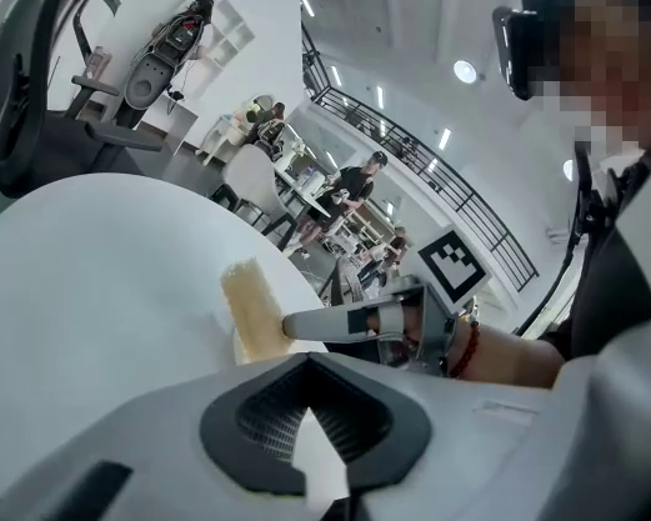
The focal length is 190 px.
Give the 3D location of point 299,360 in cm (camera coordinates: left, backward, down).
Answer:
(1.3, -9.4, 5.4)

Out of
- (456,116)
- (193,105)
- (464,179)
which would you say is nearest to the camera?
(193,105)

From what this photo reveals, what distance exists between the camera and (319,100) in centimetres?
487.4

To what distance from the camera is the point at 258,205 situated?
1.01 meters

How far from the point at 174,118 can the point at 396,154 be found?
17.093 ft

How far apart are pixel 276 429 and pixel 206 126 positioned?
3.53 meters

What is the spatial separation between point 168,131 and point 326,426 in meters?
3.38

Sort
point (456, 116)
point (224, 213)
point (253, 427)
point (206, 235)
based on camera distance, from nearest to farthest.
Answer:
point (253, 427) < point (206, 235) < point (224, 213) < point (456, 116)

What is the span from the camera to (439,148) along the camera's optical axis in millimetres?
4605

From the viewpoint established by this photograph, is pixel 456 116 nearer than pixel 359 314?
No

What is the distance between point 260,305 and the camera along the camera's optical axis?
16.6cm

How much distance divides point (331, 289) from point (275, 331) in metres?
0.73

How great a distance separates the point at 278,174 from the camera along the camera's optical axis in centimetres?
136.4

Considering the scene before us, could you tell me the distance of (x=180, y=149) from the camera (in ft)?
6.83

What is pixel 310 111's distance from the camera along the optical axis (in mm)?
4907

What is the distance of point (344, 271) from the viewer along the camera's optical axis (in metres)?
1.04

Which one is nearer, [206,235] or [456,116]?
[206,235]

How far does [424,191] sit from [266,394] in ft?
17.75

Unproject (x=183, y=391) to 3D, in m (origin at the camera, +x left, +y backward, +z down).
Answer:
(0.058, -0.056, 0.055)

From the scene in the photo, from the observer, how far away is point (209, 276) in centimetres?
22.9

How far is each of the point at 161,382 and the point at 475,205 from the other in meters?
6.32

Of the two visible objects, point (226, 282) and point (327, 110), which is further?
point (327, 110)

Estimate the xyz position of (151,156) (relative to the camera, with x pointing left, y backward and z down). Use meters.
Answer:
(1.880, -1.437, -1.177)
